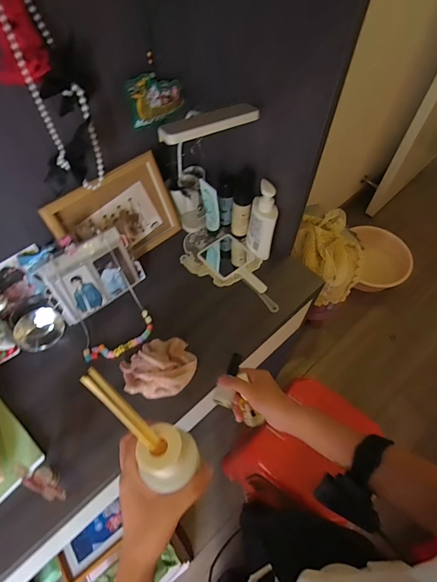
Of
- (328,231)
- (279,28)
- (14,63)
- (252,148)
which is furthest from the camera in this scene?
(328,231)

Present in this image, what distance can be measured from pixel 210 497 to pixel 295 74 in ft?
3.978

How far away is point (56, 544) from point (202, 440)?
0.632 m

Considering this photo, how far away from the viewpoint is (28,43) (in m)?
0.381

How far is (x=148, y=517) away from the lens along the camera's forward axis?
32.0 cm

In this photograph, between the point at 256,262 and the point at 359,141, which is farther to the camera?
the point at 359,141

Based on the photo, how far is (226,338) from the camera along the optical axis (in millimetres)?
750

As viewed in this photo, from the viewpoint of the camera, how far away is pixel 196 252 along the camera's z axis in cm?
71.2

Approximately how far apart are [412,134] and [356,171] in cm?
32.9

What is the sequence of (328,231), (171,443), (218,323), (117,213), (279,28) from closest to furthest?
(171,443), (279,28), (117,213), (218,323), (328,231)

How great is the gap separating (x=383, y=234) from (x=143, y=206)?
1.254 metres

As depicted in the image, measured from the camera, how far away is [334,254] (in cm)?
110.6

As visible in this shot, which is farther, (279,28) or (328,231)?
(328,231)

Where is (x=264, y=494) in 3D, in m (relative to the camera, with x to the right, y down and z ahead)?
(0.138, 0.615, 1.032)

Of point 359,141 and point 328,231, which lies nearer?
point 328,231

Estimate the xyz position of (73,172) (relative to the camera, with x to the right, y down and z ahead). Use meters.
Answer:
(-0.199, -0.163, 0.470)

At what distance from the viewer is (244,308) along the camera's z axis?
2.444 ft

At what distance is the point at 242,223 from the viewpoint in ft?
2.271

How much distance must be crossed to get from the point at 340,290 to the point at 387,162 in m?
0.796

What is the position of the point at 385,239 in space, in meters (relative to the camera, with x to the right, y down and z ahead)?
(0.759, -0.236, 1.557)

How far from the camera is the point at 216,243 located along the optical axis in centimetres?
76.7

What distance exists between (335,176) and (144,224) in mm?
1413

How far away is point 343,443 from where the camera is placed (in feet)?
1.383
